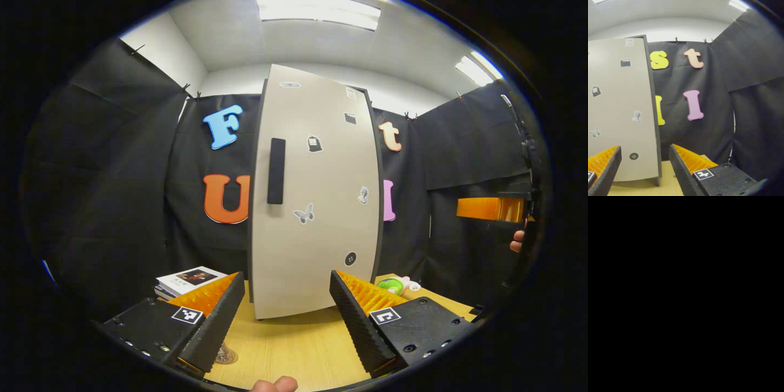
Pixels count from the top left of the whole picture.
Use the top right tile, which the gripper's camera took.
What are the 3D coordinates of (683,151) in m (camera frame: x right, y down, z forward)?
(0.003, 0.067, 0.110)

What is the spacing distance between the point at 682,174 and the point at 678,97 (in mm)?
772

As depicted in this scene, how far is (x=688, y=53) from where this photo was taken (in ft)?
3.032

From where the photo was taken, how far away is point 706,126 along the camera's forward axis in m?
0.863

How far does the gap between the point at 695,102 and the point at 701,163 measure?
77.8 cm

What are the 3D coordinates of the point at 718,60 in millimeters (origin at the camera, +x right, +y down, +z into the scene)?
(365, -415, 1024)

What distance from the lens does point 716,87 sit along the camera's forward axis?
3.110 ft

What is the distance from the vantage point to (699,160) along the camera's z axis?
0.289ft

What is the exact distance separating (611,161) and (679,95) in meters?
0.781

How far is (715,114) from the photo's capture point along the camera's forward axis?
0.904 metres

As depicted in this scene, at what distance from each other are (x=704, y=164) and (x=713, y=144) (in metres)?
0.909

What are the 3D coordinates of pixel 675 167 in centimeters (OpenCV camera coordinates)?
(-0.3, 8.4, 9.5)

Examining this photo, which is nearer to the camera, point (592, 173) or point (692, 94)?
point (592, 173)

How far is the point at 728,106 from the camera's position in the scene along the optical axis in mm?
974

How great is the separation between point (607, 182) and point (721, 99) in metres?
0.991

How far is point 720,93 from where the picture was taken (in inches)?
37.71

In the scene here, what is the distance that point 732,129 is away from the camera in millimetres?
972

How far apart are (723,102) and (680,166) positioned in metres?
0.940

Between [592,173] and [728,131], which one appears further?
[728,131]

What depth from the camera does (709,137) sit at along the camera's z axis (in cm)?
86.1
